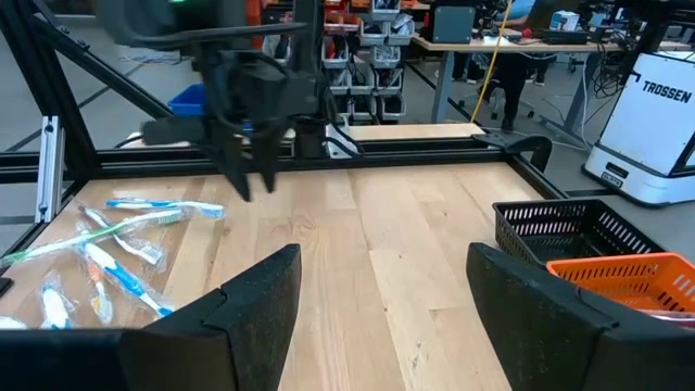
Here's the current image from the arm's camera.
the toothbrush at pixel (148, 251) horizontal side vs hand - left
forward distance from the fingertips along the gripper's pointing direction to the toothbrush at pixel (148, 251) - 11.1 in
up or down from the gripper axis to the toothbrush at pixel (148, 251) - down
